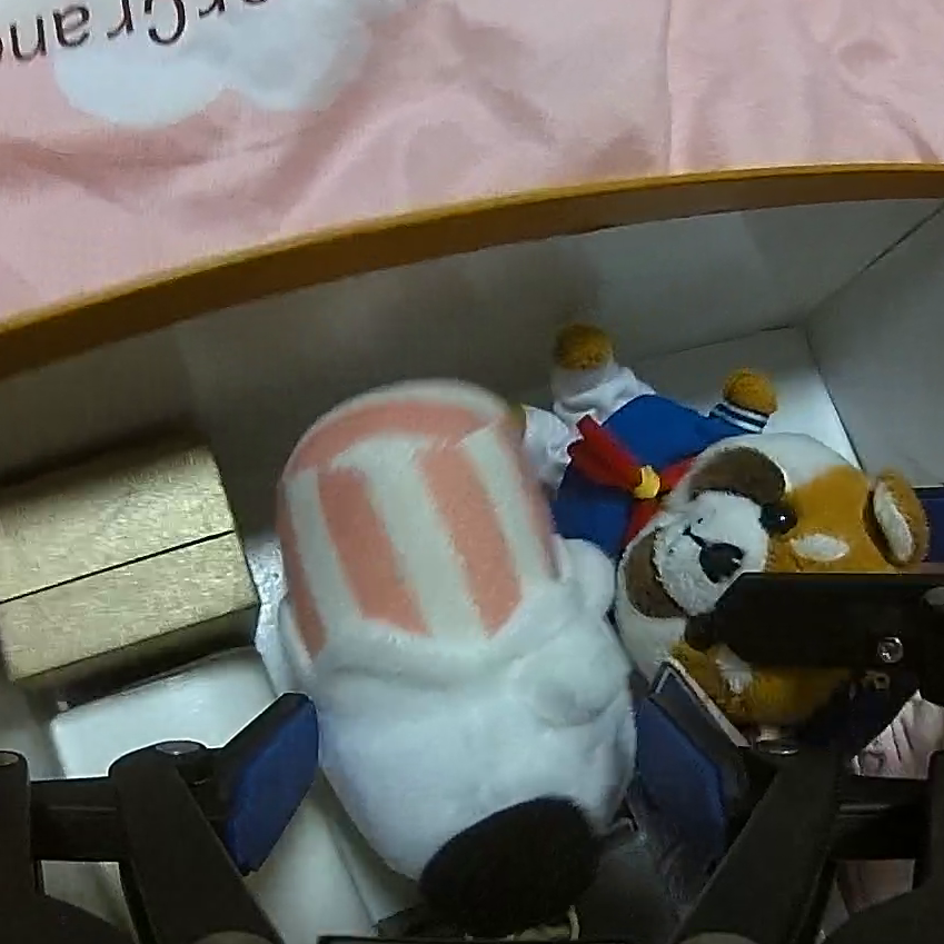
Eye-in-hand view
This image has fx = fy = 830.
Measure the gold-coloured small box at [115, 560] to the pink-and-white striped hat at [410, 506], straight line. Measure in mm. Just about 67 millimetres.
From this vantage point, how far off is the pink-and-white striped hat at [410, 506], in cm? Its depth is about 15 centimetres.
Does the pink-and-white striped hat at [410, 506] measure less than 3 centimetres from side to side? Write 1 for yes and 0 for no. 0
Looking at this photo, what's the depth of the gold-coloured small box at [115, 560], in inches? Roughly 6 inches from the viewpoint.
